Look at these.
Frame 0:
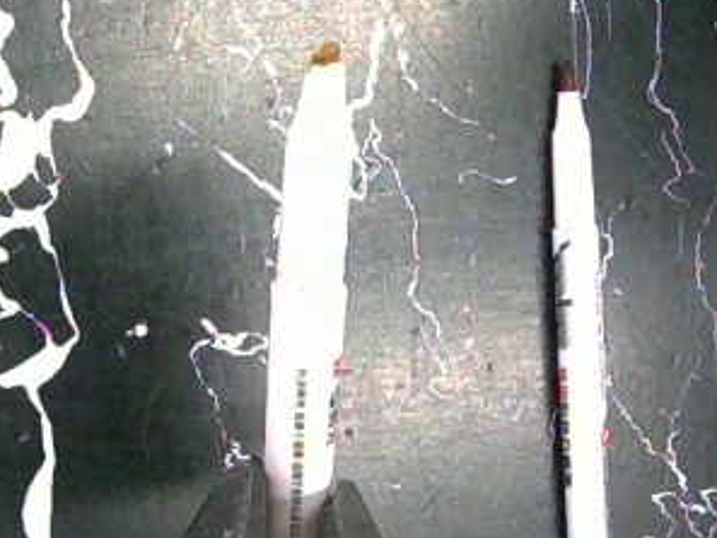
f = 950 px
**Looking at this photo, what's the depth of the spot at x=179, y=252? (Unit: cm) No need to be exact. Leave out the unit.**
20

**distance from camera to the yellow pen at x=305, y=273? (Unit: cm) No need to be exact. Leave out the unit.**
12

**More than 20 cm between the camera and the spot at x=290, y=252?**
No

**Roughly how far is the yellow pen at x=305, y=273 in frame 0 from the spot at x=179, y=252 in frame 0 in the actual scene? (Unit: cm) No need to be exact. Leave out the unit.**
9

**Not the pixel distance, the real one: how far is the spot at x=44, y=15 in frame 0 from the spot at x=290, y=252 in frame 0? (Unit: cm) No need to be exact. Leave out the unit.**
10

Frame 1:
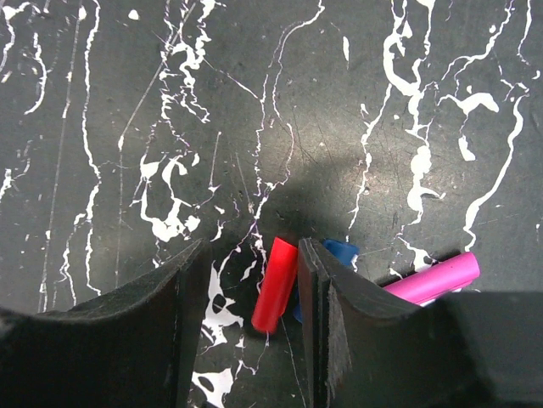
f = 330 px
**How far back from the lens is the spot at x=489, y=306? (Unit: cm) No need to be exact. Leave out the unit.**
3

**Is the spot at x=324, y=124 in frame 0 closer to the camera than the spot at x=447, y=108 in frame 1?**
Yes

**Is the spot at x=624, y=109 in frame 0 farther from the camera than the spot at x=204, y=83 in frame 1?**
Yes

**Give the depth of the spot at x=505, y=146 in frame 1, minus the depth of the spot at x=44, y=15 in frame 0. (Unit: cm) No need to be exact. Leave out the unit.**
-5

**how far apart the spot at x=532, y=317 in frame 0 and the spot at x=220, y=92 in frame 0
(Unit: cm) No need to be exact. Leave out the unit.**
9

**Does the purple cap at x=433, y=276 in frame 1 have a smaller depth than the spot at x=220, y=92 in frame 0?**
Yes

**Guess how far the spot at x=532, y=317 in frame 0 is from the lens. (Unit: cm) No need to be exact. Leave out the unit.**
22

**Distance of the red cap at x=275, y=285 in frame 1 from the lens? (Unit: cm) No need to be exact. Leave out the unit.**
15

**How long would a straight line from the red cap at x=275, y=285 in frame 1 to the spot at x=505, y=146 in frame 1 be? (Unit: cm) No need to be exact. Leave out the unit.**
12

